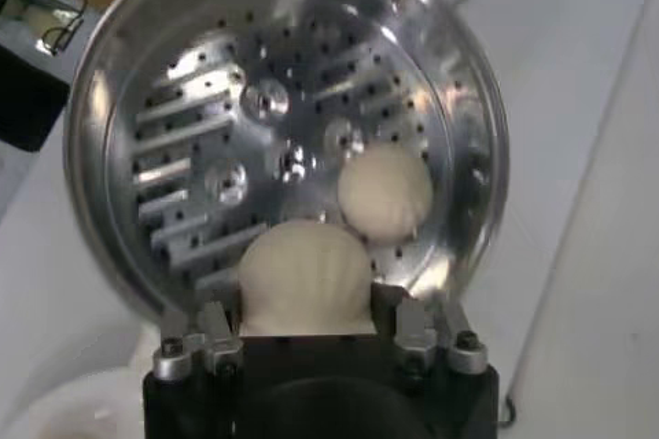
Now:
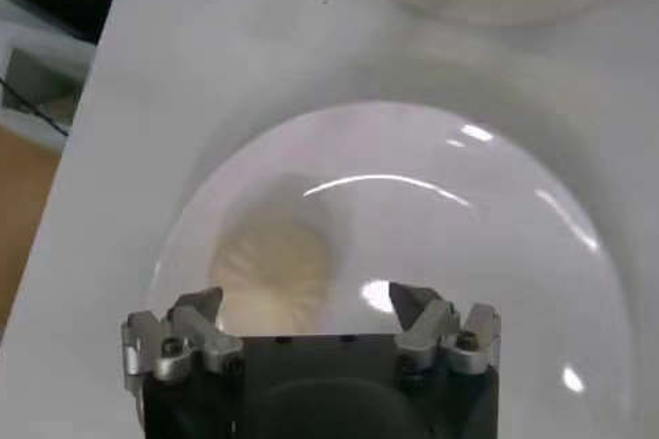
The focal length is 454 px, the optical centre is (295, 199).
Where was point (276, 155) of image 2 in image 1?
[87, 387]
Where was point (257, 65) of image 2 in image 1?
[92, 304]
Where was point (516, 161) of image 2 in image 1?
hidden
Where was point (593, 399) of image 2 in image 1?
out of view
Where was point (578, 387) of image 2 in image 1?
out of view
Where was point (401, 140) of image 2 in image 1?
hidden
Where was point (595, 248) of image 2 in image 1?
out of view
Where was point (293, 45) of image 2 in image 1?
hidden
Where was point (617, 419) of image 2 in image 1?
out of view
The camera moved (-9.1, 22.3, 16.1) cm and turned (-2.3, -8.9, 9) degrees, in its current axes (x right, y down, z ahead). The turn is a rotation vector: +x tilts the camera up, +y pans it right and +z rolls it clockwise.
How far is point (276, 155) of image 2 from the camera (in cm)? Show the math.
Match in image 1: (87, 387)
Lens distortion: small
Without the rotation = (87, 387) rotated by (2.3, 8.9, -9) degrees = (197, 380)
Disparity in y = 380 - 155 = 225 px
Pixels from centre = 380 - 199 = 181 px
Depth = (focal length × move down - pixels from centre × move ahead) / disparity = (454 × 22.3 - 181 × 16.1) / 225 = (10124.2 - 2914.1) / 225 = 7210.1 / 225 = 32.0 cm
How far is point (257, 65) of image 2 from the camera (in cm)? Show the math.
Match in image 1: (92, 304)
Lens distortion: small
Without the rotation = (92, 304) rotated by (2.3, 8.9, -9) degrees = (189, 303)
Disparity in y = 303 - 65 = 238 px
Pixels from centre = 303 - 199 = 104 px
Depth = (focal length × move down - pixels from centre × move ahead) / disparity = (454 × 22.3 - 104 × 16.1) / 238 = (10124.2 - 1674.4) / 238 = 8449.8 / 238 = 35.5 cm
